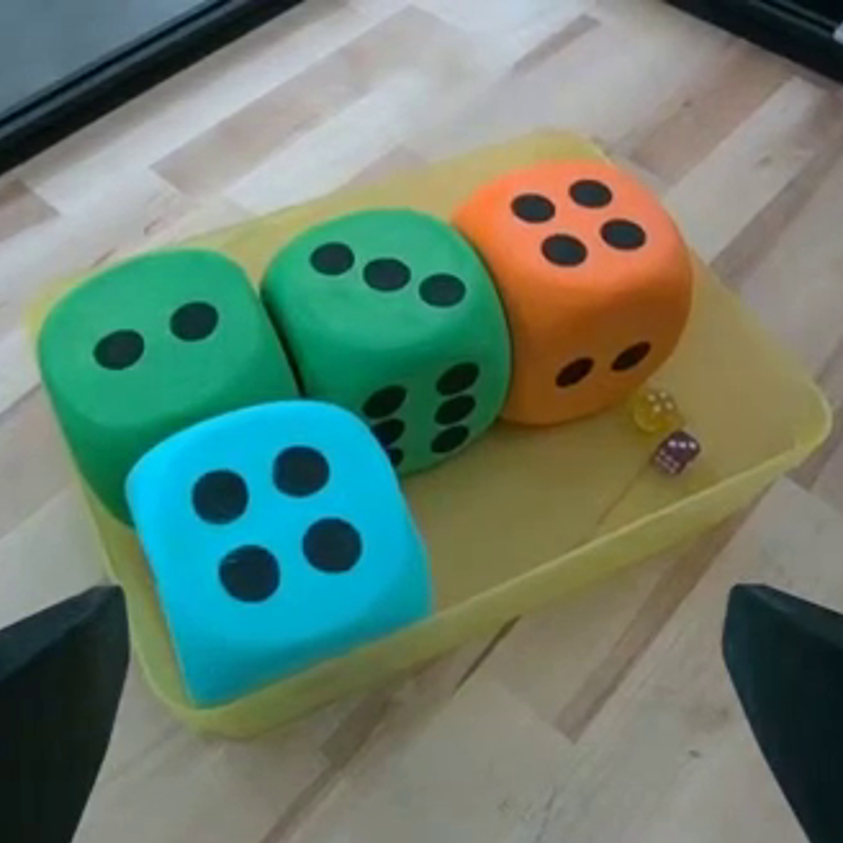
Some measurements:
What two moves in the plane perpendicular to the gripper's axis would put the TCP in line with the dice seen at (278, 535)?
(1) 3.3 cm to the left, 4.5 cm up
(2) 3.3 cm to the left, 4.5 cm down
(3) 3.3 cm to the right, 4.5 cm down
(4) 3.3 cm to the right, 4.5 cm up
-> (2) 3.3 cm to the left, 4.5 cm down
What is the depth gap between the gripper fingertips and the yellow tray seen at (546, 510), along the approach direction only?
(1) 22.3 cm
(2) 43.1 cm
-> (1) 22.3 cm
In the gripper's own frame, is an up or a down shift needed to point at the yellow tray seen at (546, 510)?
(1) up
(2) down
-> (2) down
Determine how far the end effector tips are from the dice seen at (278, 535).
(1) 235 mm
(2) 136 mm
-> (2) 136 mm
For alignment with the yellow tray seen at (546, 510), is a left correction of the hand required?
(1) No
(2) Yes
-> (1) No
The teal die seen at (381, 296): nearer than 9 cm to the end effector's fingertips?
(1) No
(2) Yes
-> (1) No
